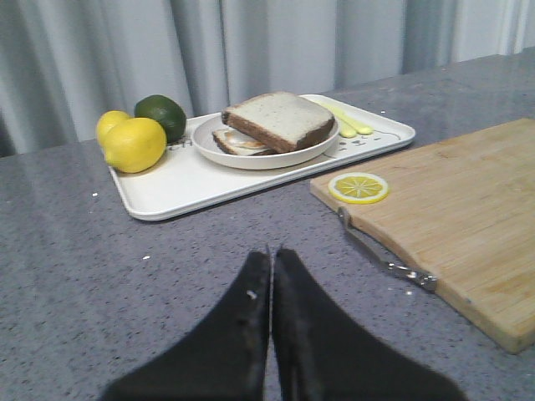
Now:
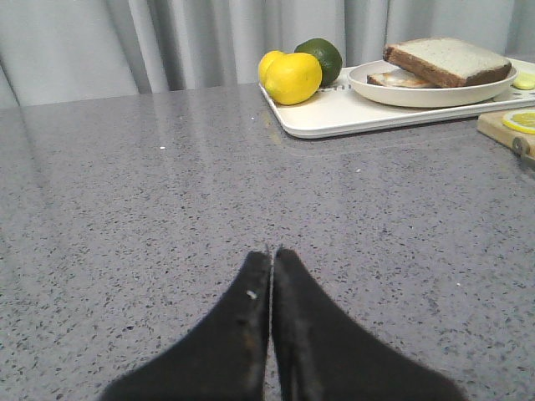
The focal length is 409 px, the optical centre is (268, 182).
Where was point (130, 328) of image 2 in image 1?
out of view
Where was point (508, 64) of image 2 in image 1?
[332, 119]
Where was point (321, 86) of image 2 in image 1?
[168, 144]
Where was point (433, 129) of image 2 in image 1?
[274, 194]
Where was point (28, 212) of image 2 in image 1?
out of view
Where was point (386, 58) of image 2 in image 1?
[225, 122]
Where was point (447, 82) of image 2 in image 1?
[281, 146]
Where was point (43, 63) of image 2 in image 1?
out of view
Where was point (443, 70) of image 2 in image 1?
[276, 135]
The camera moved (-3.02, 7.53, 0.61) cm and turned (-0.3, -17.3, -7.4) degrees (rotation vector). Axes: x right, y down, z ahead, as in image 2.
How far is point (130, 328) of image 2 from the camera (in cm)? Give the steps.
In image 1: out of view, so can't triangulate
Depth ≈ 20.6 cm
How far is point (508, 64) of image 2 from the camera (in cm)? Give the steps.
In image 1: (332, 119)
Lens distortion: small
With the camera's turn undone = (332, 119) rotated by (0.3, 17.3, 7.4) degrees = (478, 128)
Shift in y = 128 − 64 = 64 px
Pixels from centre = 128 − 182 = -54 px
Depth = (focal length × move down − pixels from centre × move ahead) ÷ shift = (409 × 7.53 − (-54) × 0.61) ÷ 64 = (3079.77 − (-32.94)) ÷ 64 = 3112.71 ÷ 64 = 48.6 cm
